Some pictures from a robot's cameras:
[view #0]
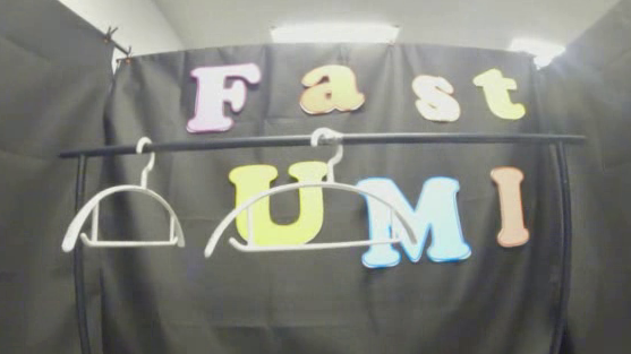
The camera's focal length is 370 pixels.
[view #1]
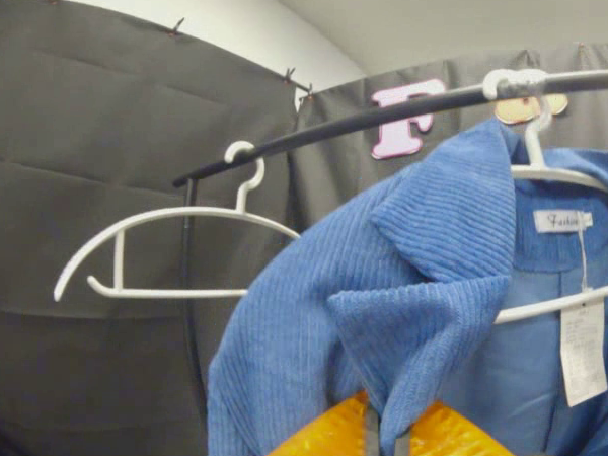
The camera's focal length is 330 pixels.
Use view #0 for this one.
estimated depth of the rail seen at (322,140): 55.3 centimetres.
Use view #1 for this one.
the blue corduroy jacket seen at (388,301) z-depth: 11.5 centimetres.
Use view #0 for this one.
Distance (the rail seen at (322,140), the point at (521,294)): 85.0 centimetres.
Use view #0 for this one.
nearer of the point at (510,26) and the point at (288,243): The point at (288,243).
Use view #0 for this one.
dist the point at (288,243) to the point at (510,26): 275.0 centimetres.
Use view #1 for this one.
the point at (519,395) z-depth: 14.2 centimetres.
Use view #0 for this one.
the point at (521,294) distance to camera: 91.3 centimetres.
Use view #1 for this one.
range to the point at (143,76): 88.9 centimetres.
